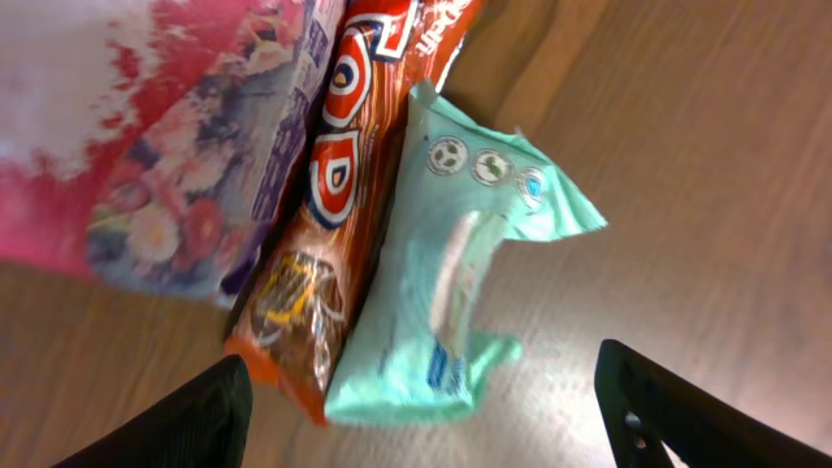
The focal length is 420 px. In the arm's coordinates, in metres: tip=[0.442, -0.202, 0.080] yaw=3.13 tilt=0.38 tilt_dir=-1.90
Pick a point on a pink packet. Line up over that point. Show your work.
Pink packet: at (194, 143)
Spot straight below the gripper: (396, 334)
Error right in the image: about -0.053 m
Error up in the image: about 0.056 m
Image right, in the arm's axes = (cos(yaw), sin(yaw)) = (cos(3.13), sin(3.13)) = (-1.000, 0.012)
Image up, in the arm's axes = (-sin(yaw), cos(yaw)) = (-0.012, -1.000)
Move = error right * image right + error up * image up = -0.053 * (-1.000, 0.012) + 0.056 * (-0.012, -1.000) = (0.052, -0.057) m
Goal = tip + move = (0.442, -0.202) + (0.052, -0.057) = (0.494, -0.259) m
Length of the move = sqrt(0.052^2 + (-0.057)^2) = 0.077 m
Already lined up (within 0.02 m)? 0.077 >= 0.02, so no
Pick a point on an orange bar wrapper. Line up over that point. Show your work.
Orange bar wrapper: at (324, 207)
Spot straight below the gripper: (396, 334)
Error right in the image: about -0.023 m
Error up in the image: about 0.040 m
Image right, in the arm's axes = (cos(yaw), sin(yaw)) = (cos(3.13), sin(3.13)) = (-1.000, 0.012)
Image up, in the arm's axes = (-sin(yaw), cos(yaw)) = (-0.012, -1.000)
Move = error right * image right + error up * image up = -0.023 * (-1.000, 0.012) + 0.040 * (-0.012, -1.000) = (0.023, -0.040) m
Goal = tip + move = (0.442, -0.202) + (0.023, -0.040) = (0.465, -0.242) m
Length of the move = sqrt(0.023^2 + (-0.040)^2) = 0.046 m
Already lined up (within 0.02 m)? 0.046 >= 0.02, so no
